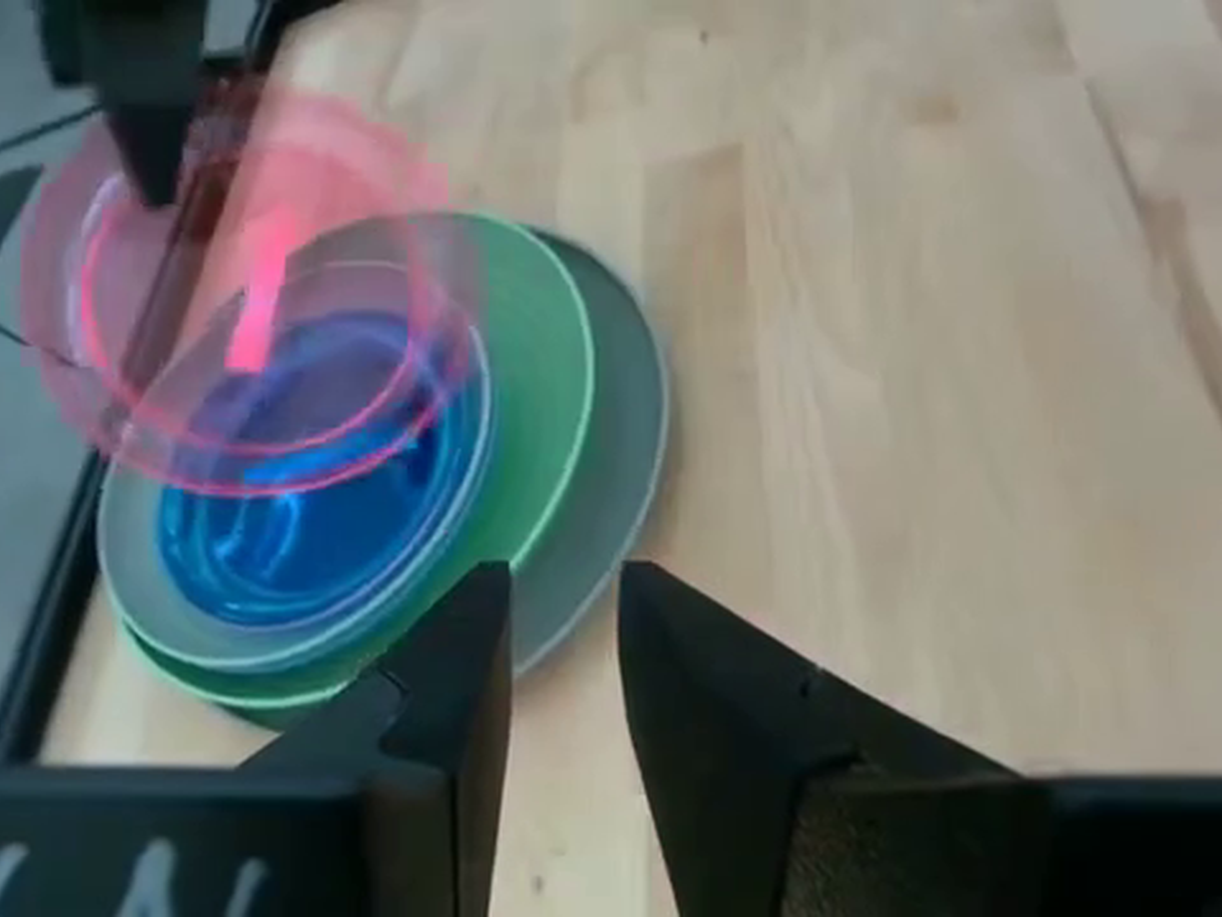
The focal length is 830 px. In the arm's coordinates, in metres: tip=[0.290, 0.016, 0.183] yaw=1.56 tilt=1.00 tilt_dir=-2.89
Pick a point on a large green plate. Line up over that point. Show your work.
Large green plate: pixel (528, 383)
Spot straight below the gripper: (760, 847)
Offset right in the picture ≈ -0.059 m
Offset up in the picture ≈ 0.175 m
Picture right, in the arm's axes = (cos(yaw), sin(yaw)) = (cos(1.56), sin(1.56)) = (0.011, 1.000)
Picture up, in the arm's axes = (-sin(yaw), cos(yaw)) = (-1.000, 0.011)
Move = offset right * picture right + offset up * picture up = -0.059 * (0.011, 1.000) + 0.175 * (-1.000, 0.011) = (-0.176, -0.057) m
Goal = tip + move = (0.290, 0.016) + (-0.176, -0.057) = (0.114, -0.041) m
Length of the move = sqrt((-0.176)^2 + (-0.057)^2) = 0.185 m
Already lined up (within 0.02 m)? 0.185 >= 0.02, so no
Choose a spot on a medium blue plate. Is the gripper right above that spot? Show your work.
Medium blue plate: pixel (286, 533)
Spot straight below the gripper: (760, 847)
Offset right in the picture ≈ -0.174 m
Offset up in the picture ≈ 0.133 m
Picture right, in the arm's axes = (cos(yaw), sin(yaw)) = (cos(1.56), sin(1.56)) = (0.011, 1.000)
Picture up, in the arm's axes = (-sin(yaw), cos(yaw)) = (-1.000, 0.011)
Move = offset right * picture right + offset up * picture up = -0.174 * (0.011, 1.000) + 0.133 * (-1.000, 0.011) = (-0.135, -0.173) m
Goal = tip + move = (0.290, 0.016) + (-0.135, -0.173) = (0.155, -0.157) m
Length of the move = sqrt((-0.135)^2 + (-0.173)^2) = 0.219 m
Lined up (within 0.02 m)? 0.219 >= 0.02, so no
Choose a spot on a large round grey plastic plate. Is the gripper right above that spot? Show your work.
Large round grey plastic plate: pixel (622, 510)
Spot straight below the gripper: (760, 847)
Offset right in the picture ≈ -0.028 m
Offset up in the picture ≈ 0.116 m
Picture right, in the arm's axes = (cos(yaw), sin(yaw)) = (cos(1.56), sin(1.56)) = (0.011, 1.000)
Picture up, in the arm's axes = (-sin(yaw), cos(yaw)) = (-1.000, 0.011)
Move = offset right * picture right + offset up * picture up = -0.028 * (0.011, 1.000) + 0.116 * (-1.000, 0.011) = (-0.116, -0.027) m
Goal = tip + move = (0.290, 0.016) + (-0.116, -0.027) = (0.174, -0.011) m
Length of the move = sqrt((-0.116)^2 + (-0.027)^2) = 0.119 m
Lined up (within 0.02 m)? 0.119 >= 0.02, so no
